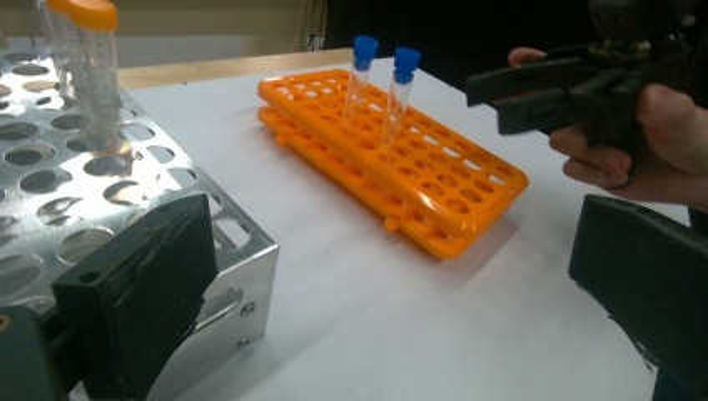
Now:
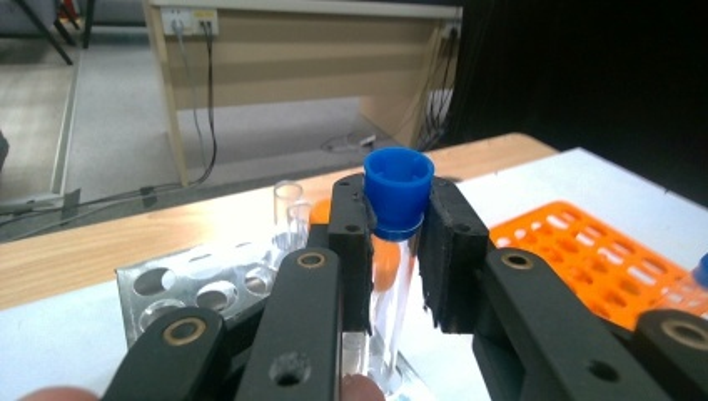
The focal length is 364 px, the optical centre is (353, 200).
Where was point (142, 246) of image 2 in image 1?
out of view
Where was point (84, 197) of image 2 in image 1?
out of view
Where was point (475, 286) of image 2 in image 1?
on the gripper
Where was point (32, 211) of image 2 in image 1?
out of view
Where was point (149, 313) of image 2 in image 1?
out of view
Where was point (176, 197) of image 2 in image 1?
hidden
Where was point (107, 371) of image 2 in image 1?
out of view
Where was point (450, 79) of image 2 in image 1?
[327, 21]
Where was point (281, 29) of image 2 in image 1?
out of view
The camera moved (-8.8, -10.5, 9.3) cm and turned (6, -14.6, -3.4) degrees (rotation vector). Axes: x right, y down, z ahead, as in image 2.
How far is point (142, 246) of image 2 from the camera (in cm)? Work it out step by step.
Same point in image 1: out of view, so can't triangulate
Estimated depth ≈ 32.0 cm
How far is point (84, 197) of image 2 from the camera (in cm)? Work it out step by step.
Same point in image 1: out of view, so can't triangulate
Estimated depth ≈ 139.1 cm
